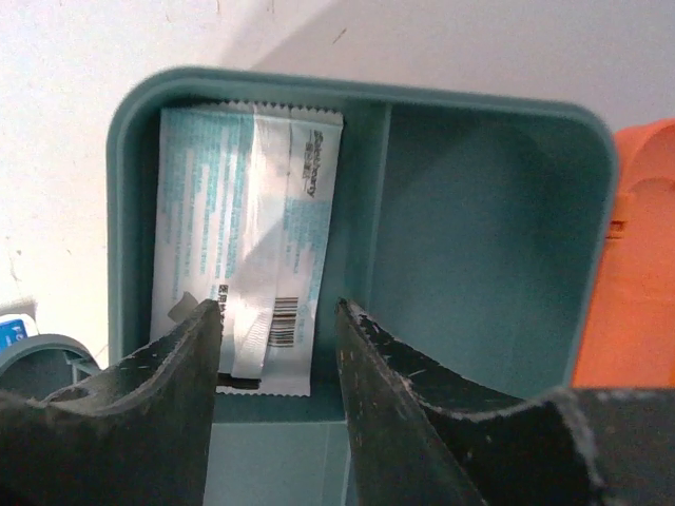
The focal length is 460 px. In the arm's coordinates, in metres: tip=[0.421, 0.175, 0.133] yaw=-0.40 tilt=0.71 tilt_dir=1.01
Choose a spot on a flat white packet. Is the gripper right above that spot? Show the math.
Flat white packet: pixel (245, 211)
Going straight down, the gripper lands at: (276, 305)
Gap right in the picture ≈ -0.010 m
Gap up in the picture ≈ 0.032 m
Picture right, in the arm's axes = (cos(yaw), sin(yaw)) = (cos(-0.40), sin(-0.40)) = (0.921, -0.389)
Picture up, in the arm's axes = (-sin(yaw), cos(yaw)) = (0.389, 0.921)
Move = gap right * picture right + gap up * picture up = -0.010 * (0.921, -0.389) + 0.032 * (0.389, 0.921) = (0.003, 0.033) m
New position = tip + move = (0.421, 0.175) + (0.003, 0.033) = (0.424, 0.208) m
Length of the move = sqrt(0.003^2 + 0.033^2) = 0.033 m
Lined up (within 0.02 m)? 0.033 >= 0.02, so no
